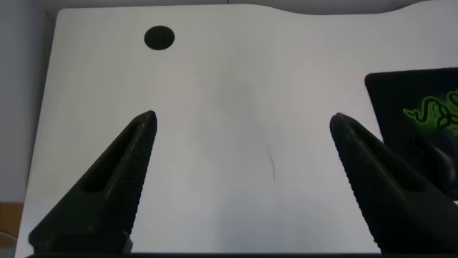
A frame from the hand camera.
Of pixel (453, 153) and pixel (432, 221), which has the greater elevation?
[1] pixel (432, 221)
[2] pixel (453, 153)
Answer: 1
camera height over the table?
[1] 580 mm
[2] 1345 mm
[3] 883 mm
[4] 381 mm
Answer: 4
